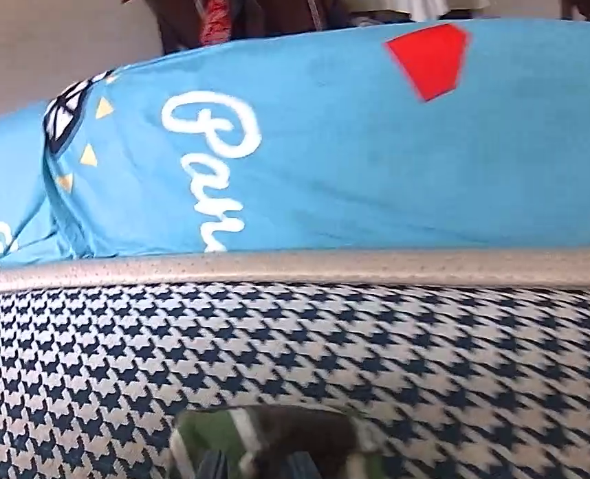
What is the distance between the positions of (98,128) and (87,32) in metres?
1.451

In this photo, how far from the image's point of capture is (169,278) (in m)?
0.398

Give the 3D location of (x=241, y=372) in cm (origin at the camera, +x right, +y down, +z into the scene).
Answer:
(-3.0, 7.6, 28.5)

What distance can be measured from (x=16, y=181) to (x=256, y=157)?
0.880 feet

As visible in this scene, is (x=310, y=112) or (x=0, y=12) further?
(x=0, y=12)

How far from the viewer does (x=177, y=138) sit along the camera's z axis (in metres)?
0.405

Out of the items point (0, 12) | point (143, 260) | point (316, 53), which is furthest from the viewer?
point (0, 12)

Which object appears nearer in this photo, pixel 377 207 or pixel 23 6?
pixel 377 207

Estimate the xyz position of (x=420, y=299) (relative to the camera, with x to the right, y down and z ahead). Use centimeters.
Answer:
(8.0, 3.6, 31.8)

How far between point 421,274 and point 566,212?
0.375 feet

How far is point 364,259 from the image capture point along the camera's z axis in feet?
1.177

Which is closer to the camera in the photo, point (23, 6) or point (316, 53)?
point (316, 53)

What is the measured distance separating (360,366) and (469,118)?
18.6 cm

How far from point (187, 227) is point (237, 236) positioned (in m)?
0.045

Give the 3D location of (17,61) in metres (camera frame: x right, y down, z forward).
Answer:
(-0.856, -0.616, 1.407)

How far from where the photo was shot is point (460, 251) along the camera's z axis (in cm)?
34.0

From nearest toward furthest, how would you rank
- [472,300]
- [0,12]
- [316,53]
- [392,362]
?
[392,362] < [472,300] < [316,53] < [0,12]

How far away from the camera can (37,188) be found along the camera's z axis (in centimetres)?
46.3

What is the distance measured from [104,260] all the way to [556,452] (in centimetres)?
37.8

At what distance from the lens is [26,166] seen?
46.5 centimetres

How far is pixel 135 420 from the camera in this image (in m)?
0.266

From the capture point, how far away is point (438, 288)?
0.329 metres

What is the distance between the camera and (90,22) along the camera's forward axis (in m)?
1.614
